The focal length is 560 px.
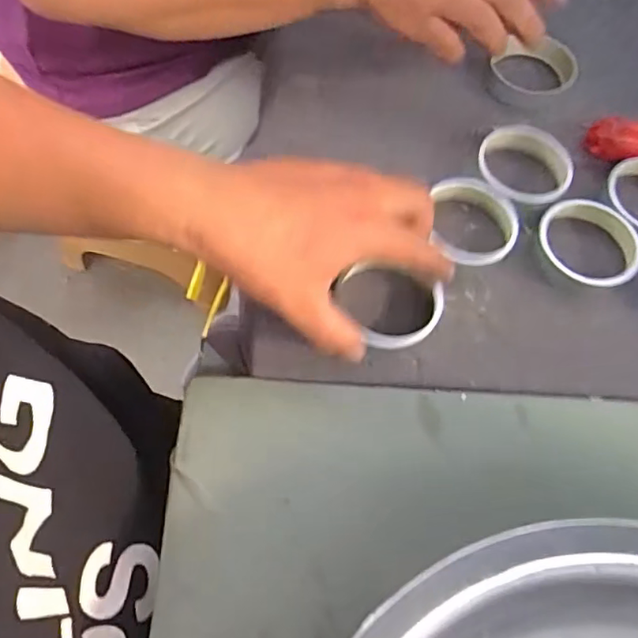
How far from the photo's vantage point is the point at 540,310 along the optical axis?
0.36 metres

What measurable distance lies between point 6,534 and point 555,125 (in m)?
0.43

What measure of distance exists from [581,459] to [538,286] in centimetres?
11.1

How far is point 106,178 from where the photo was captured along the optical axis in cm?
28.2

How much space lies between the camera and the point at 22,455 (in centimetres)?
25.9

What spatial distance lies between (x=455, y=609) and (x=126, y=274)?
0.99 m

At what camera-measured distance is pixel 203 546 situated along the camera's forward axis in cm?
30.6

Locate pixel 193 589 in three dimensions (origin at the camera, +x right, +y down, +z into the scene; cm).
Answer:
(-6.6, 14.3, 29.5)

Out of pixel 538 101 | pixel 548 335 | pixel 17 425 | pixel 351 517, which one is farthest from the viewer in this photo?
pixel 538 101

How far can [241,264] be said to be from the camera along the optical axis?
0.28 metres

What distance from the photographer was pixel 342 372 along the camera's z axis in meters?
0.35

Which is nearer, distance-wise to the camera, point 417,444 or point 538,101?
point 417,444

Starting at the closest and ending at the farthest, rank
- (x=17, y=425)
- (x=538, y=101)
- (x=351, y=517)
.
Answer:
1. (x=17, y=425)
2. (x=351, y=517)
3. (x=538, y=101)

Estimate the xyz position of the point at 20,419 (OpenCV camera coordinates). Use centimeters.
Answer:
(-14.4, 4.9, 26.6)

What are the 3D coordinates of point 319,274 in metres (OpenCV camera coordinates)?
(0.000, -0.023, 0.293)

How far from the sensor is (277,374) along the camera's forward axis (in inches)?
13.75

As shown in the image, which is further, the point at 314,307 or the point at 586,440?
the point at 586,440

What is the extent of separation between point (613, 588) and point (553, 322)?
0.531 ft

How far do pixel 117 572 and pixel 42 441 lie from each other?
0.09 metres

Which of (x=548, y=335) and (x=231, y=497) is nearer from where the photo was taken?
(x=231, y=497)

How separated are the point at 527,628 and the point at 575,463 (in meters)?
0.11

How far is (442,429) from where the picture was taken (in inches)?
13.32

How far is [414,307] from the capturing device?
0.37m
